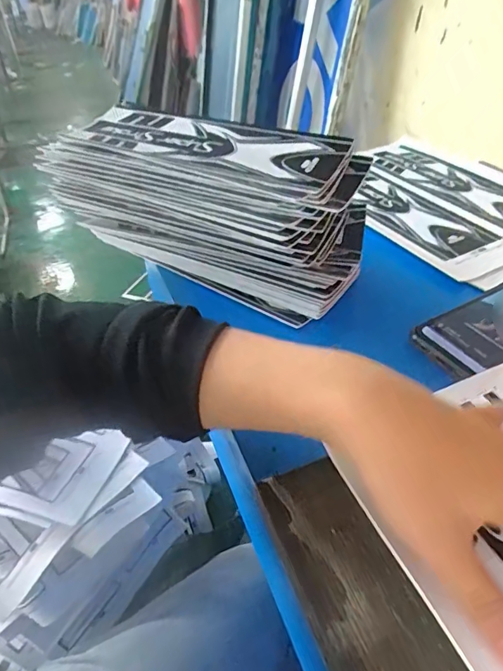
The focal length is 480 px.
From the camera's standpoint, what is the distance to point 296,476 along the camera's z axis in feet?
0.933

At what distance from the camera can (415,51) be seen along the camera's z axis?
144.8 centimetres

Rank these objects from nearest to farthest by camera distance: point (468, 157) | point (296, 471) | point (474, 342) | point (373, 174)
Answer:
point (296, 471)
point (474, 342)
point (373, 174)
point (468, 157)

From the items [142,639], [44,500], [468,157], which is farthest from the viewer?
[468,157]

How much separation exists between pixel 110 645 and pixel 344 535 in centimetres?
38.9

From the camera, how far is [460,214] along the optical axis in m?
0.556

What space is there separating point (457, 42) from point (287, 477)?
147.2 centimetres

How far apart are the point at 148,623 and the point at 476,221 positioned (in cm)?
58.2

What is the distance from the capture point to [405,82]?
59.26 inches

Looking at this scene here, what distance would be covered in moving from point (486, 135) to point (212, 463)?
1.041 m

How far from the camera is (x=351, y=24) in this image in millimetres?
1441

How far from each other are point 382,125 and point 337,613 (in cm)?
170.1

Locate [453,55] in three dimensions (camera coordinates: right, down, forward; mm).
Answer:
(568, -787, 1341)

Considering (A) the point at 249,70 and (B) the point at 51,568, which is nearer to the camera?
(B) the point at 51,568

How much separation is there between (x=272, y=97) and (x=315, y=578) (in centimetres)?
223.2

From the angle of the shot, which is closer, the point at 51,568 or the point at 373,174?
the point at 51,568

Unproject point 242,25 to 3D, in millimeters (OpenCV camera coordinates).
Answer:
(-35, -1188, 1832)

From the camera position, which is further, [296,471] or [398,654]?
[296,471]

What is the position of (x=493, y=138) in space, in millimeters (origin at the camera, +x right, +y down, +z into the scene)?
(598, -486, 1174)

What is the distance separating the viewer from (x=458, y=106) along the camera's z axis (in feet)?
4.249

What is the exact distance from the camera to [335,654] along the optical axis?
21.3 cm

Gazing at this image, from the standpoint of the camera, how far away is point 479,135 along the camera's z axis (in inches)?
47.85

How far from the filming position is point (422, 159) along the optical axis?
0.691 metres
